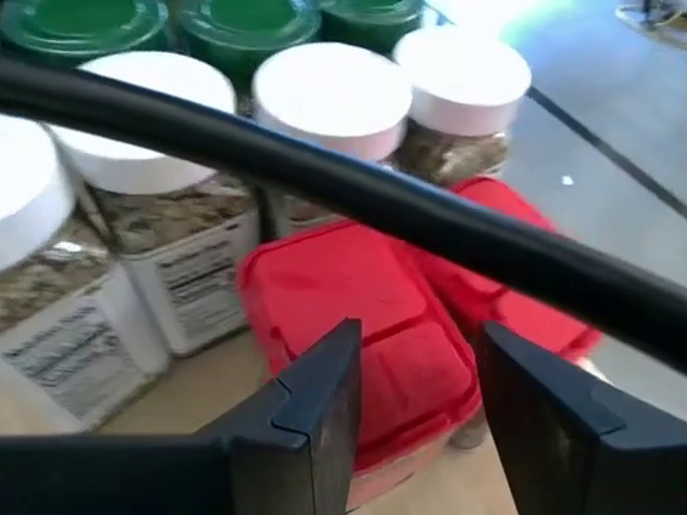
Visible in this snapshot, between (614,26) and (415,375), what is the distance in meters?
2.85

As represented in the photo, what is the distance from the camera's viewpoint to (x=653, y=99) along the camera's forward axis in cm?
191.8

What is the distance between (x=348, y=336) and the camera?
9.4cm

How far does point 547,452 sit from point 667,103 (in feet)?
7.95

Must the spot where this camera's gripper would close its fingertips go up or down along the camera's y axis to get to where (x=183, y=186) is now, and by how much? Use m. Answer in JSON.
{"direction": "up", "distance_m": 0.037}

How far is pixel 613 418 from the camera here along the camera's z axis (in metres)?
0.06

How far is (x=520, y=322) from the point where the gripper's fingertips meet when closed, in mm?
30

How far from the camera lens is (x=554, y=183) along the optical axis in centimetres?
154.9

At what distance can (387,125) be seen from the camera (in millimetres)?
124

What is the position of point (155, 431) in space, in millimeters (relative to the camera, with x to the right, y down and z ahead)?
(-70, 65, 177)

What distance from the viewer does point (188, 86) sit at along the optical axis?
0.13 m

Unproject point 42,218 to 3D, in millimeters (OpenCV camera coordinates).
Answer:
(-65, -9, 105)

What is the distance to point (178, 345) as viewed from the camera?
0.18m

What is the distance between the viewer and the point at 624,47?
215.9 cm

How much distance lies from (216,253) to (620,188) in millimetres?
1771

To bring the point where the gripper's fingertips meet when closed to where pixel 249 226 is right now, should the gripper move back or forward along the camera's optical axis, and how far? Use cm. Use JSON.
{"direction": "forward", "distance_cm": 4.4}

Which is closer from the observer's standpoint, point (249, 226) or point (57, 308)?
point (57, 308)

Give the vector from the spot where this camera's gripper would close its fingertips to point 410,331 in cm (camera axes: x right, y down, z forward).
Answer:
(-0.3, -0.1, 0.5)

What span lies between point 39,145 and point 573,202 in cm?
164.3

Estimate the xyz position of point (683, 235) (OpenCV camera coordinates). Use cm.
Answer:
(114.8, -7.5, 146.6)

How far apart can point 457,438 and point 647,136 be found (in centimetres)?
205.0

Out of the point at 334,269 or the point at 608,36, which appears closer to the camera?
the point at 334,269

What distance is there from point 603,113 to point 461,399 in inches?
82.67

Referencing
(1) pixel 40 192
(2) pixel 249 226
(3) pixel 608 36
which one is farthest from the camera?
(3) pixel 608 36

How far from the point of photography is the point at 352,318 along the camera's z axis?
10.6 cm

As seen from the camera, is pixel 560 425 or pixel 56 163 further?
pixel 56 163

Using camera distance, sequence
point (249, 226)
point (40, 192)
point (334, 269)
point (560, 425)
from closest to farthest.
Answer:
point (560, 425)
point (40, 192)
point (334, 269)
point (249, 226)
